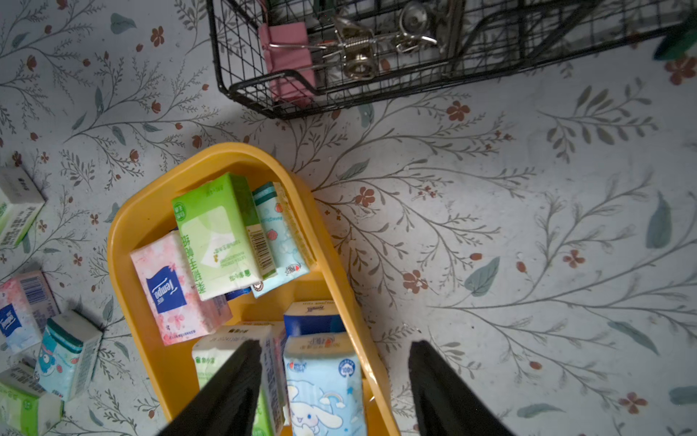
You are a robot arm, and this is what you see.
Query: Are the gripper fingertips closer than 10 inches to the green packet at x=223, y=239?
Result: Yes.
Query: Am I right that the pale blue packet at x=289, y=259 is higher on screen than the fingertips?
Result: Yes.
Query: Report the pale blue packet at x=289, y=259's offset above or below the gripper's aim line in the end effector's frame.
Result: Down by 1.2 inches.
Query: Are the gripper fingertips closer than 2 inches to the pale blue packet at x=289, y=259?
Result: No.
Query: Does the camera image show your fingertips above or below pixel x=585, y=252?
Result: Below.
